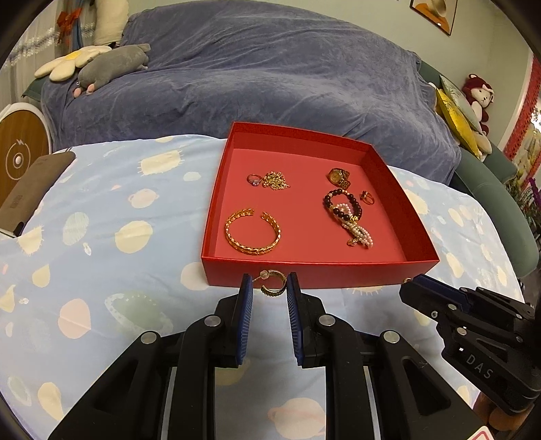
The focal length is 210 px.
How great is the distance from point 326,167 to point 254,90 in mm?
523

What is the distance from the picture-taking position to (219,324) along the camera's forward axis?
0.239 feet

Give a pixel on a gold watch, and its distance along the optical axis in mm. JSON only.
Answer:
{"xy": [338, 177], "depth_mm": 301}

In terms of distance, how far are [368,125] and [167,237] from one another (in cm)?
83.9

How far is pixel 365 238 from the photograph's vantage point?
233mm

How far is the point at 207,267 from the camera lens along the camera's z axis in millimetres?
157

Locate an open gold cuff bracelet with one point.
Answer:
(251, 232)

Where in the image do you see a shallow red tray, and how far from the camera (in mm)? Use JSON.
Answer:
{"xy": [314, 272], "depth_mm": 165}

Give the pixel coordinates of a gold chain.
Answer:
(276, 180)

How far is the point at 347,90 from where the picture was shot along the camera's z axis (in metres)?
0.844

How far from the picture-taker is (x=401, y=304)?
193 millimetres

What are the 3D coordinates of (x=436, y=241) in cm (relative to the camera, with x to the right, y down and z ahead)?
(27.0, 3.2, 26.6)

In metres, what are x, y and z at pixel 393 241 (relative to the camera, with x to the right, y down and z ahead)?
(0.165, 0.027, 0.250)

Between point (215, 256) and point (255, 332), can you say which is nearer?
point (255, 332)

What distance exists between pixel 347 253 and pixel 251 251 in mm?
109

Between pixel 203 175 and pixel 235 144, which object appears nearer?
pixel 203 175

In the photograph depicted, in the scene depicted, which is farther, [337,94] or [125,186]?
[337,94]

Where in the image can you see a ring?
(253, 178)

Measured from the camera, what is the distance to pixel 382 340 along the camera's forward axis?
6.0 centimetres

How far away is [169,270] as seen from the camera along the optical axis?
0.591 ft

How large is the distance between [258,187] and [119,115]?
30.50 inches

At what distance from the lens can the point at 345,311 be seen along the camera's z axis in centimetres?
18.2
